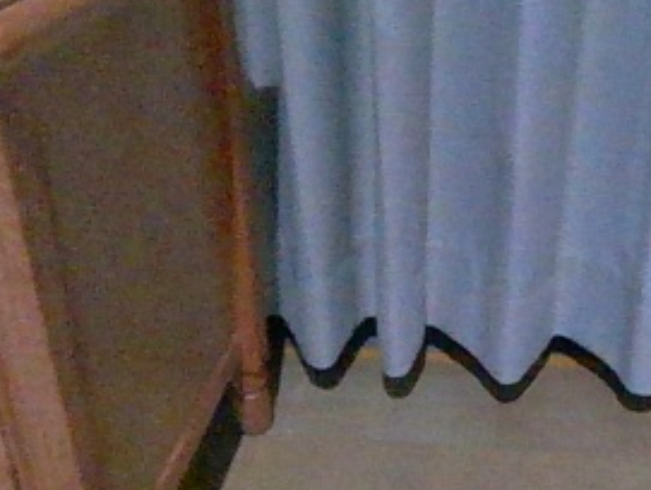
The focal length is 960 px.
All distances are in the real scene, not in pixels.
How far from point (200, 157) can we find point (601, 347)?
46.7 centimetres

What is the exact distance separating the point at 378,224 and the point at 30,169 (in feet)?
1.69

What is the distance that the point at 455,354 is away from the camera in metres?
1.09

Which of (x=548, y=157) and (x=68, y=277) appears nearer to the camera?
(x=68, y=277)

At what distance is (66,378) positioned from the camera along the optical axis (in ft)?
1.74

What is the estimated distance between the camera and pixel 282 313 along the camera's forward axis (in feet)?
3.43

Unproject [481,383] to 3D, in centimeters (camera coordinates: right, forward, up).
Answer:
(17.3, 103.9, -15.3)

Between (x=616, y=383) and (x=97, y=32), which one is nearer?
(x=97, y=32)

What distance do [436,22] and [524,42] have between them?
8.2cm

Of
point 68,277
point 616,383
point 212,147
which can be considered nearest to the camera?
point 68,277

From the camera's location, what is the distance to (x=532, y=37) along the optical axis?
83.1 cm

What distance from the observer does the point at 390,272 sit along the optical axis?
0.96m

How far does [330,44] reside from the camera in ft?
2.91

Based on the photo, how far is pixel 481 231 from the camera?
0.95 meters

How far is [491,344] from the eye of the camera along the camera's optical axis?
0.99 meters

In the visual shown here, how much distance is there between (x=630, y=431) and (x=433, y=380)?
22.4 centimetres

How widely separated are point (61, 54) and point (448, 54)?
0.43m

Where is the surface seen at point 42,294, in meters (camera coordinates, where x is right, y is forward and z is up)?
(-0.141, 0.501, -0.026)

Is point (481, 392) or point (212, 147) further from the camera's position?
point (481, 392)

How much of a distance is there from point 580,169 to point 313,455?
1.259ft

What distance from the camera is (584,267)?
0.95 metres

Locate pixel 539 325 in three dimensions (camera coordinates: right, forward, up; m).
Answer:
(0.222, 0.973, -0.083)

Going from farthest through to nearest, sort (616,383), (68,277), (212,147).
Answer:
(616,383) → (212,147) → (68,277)
